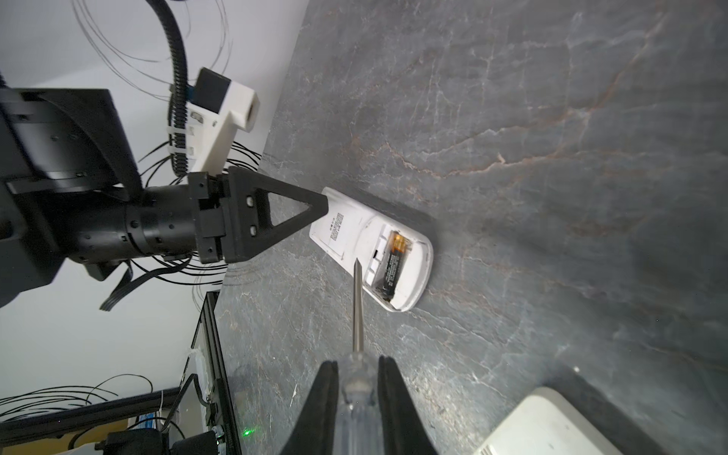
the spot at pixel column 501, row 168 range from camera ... 15 centimetres
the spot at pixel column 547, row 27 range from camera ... 15 centimetres
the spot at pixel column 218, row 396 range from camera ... 42 centimetres
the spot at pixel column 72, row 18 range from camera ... 34 centimetres
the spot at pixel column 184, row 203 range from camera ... 21 centimetres
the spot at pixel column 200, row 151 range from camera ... 23 centimetres
